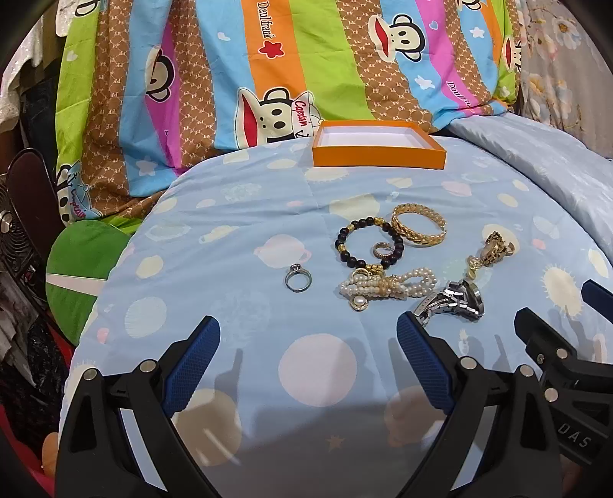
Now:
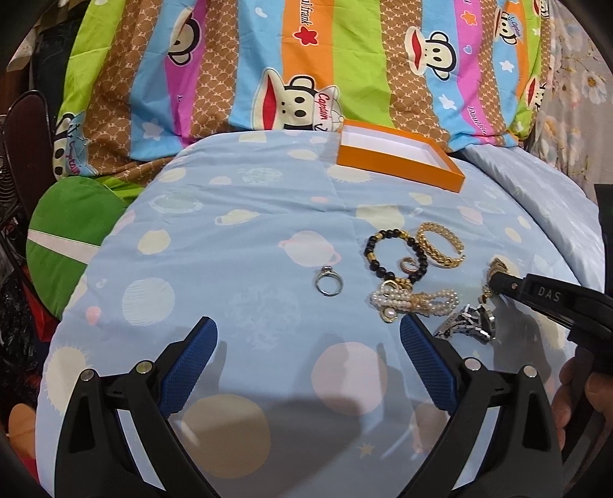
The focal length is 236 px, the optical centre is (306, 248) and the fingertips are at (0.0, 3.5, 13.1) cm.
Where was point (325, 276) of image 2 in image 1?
[294, 274]
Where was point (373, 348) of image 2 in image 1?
[341, 338]
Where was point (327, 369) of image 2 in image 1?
[294, 361]
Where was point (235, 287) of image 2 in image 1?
[214, 296]
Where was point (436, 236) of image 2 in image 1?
[414, 216]
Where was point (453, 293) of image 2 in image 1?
[427, 271]
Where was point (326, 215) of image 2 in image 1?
[299, 216]
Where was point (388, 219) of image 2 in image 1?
[362, 209]
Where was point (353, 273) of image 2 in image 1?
[323, 267]
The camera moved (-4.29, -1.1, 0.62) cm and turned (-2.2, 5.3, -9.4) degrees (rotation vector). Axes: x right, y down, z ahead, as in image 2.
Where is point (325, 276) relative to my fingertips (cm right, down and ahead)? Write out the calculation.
In image 1: (294, 274)
Lens distortion: small
Without the rotation = (294, 274) rotated by (2.2, -5.3, 9.4) degrees = (269, 261)
Shift in x = 269 - 325 = -56 px
Pixels from centre = 269 - 306 = -37 px
Depth = (focal length · move right - pixels from centre · move ahead) / shift = (236 · (-4.29) - (-37) · 0.62) / (-56) = (-1012.44 - (-22.94)) / (-56) = -989.5 / (-56) = 17.7 cm
Right of the camera = (x - centre x) · depth / focal length = (325 - 306) · 17.7 / 236 = 1.4 cm
Down from the camera = (y - centre y) · depth / focal length = (276 - 248) · 17.7 / 236 = 2.1 cm
From the fingertips = (right, down, depth) - fingertips = (1.4, 2.1, 17.7) - (0.0, 3.5, 13.1) = (1.4, -1.4, 4.6) cm
Between the fingers? no
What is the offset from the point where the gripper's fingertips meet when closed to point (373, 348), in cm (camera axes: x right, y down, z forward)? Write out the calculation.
In image 1: (341, 338)
Lens distortion: too large to triangulate
Estimated depth ≈ 13.7 cm
Right of the camera ≈ 4.3 cm
Down from the camera ≈ 6.4 cm
From the fingertips = (right, down, depth) - fingertips = (4.3, 6.4, 13.7) - (0.0, 3.5, 13.1) = (4.3, 2.9, 0.6) cm
Between the fingers? no
